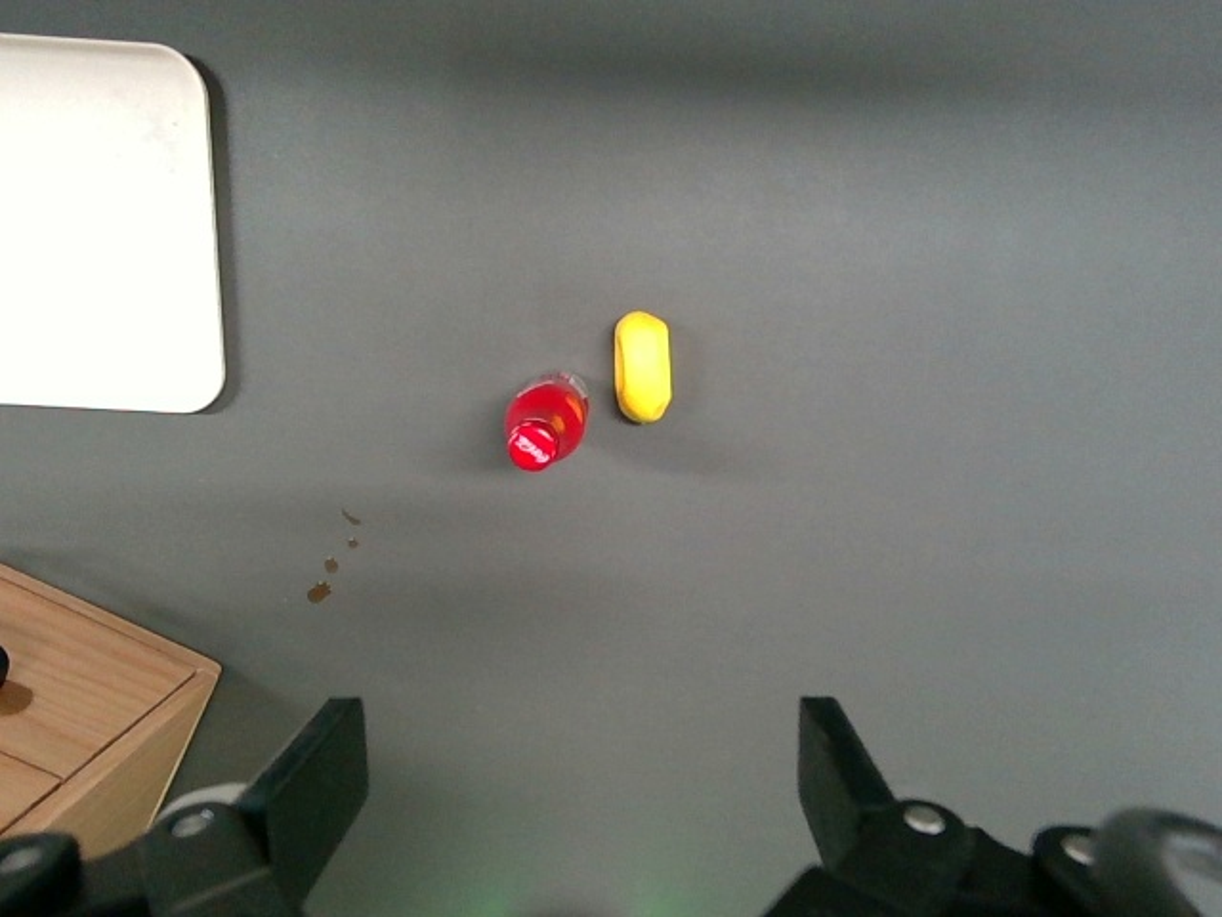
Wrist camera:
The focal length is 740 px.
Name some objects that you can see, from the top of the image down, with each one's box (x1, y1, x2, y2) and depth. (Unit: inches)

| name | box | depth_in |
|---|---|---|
| white tray | [0, 34, 225, 413] | 22.1 |
| red bottle | [504, 373, 588, 472] | 16.6 |
| wooden box | [0, 565, 220, 858] | 20.7 |

